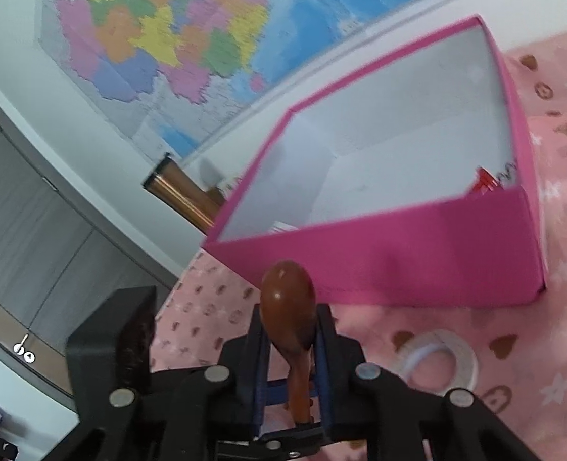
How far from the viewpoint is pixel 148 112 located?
634 millimetres

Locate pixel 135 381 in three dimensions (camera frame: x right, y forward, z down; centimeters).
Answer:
(-7.7, 13.4, 7.7)

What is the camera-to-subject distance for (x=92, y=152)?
3.214ft

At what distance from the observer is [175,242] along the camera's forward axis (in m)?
1.306

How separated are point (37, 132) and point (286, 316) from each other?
66.39 inches

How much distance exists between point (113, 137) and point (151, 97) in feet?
1.038

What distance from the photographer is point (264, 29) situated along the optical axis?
36.2 cm

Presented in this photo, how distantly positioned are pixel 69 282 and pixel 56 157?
618 millimetres

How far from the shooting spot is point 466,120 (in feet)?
0.949

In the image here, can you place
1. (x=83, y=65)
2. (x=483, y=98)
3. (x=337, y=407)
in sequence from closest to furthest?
(x=337, y=407), (x=483, y=98), (x=83, y=65)

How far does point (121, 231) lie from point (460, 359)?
1.554m

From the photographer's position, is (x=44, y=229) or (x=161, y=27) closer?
(x=161, y=27)

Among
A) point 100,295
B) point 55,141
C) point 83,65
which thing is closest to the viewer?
point 83,65

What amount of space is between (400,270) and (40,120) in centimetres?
148.6

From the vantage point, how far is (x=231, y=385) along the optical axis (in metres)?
0.074

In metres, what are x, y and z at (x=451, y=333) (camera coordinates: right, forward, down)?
(0.108, 0.171, 0.066)

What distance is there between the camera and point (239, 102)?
1.632 ft

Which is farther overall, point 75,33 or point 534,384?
point 75,33

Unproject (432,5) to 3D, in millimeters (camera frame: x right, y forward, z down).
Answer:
(159, 242, -243)

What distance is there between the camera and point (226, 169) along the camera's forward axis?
0.682m

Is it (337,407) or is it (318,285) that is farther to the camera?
(318,285)

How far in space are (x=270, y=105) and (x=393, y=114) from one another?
20.9cm

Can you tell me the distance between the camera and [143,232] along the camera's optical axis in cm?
144.5
